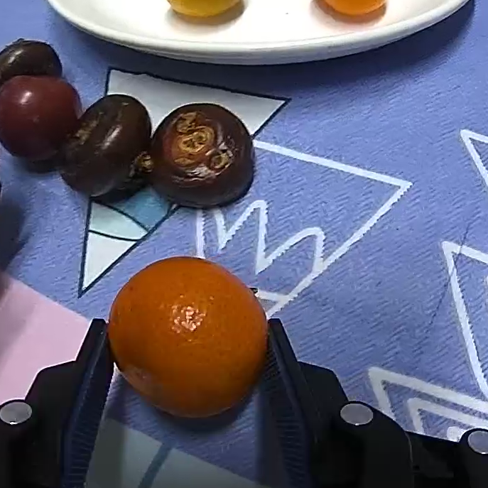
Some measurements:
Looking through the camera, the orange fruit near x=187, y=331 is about 98 millimetres away.
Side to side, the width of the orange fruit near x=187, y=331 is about 41 millimetres.
